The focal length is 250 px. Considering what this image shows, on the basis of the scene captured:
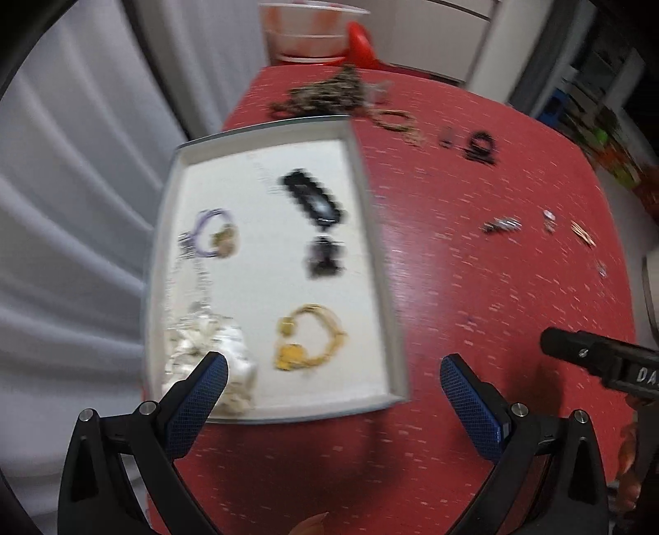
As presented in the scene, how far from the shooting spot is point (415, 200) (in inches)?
10.00

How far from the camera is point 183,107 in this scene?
0.428m

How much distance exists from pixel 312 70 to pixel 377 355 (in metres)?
0.480

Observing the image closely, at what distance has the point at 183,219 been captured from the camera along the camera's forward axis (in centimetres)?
23.9

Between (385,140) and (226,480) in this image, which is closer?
(226,480)

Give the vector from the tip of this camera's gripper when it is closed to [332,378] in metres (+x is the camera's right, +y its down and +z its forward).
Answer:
(0.000, 0.045, 0.065)

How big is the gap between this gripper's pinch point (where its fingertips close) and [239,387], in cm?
8.6

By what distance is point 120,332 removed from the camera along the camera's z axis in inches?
13.75

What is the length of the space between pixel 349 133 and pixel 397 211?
0.343 feet

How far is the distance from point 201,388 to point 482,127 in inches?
18.83

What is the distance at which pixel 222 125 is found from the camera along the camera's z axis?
555 millimetres

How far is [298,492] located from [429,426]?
0.429 ft

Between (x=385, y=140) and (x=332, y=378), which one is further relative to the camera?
(x=385, y=140)

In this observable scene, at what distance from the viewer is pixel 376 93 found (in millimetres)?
296

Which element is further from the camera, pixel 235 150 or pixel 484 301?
pixel 235 150

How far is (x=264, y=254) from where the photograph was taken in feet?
0.743

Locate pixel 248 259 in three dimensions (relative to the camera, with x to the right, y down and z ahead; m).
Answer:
(-0.076, -0.019, 0.225)

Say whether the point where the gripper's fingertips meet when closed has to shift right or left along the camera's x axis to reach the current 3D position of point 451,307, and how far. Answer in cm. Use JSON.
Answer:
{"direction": "right", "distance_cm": 11.1}

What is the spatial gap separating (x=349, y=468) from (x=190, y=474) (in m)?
0.154

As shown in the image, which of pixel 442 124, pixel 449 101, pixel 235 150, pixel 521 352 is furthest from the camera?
pixel 449 101

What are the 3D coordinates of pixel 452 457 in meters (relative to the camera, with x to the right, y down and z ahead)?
(0.111, 0.164, 0.173)

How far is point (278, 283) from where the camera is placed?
218 millimetres

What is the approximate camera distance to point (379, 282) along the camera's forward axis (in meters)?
0.212

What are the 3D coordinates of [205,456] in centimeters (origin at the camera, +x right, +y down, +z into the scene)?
(-11.7, 16.3, 17.1)

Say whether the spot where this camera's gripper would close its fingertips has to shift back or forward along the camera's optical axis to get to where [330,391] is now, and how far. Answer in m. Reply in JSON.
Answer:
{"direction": "forward", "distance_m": 0.062}

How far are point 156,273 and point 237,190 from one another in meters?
0.122

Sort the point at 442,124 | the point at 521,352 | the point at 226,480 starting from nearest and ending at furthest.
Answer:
1. the point at 226,480
2. the point at 521,352
3. the point at 442,124
